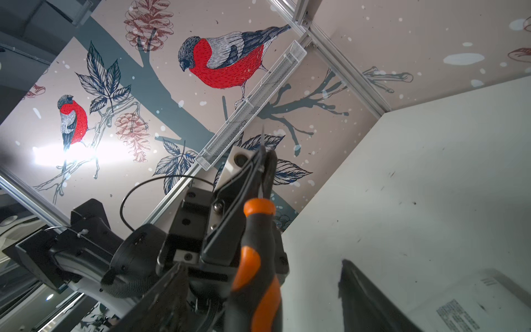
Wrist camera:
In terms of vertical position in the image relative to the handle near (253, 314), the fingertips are further up.
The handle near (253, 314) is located 0.02 m from the end effector's fingertips.
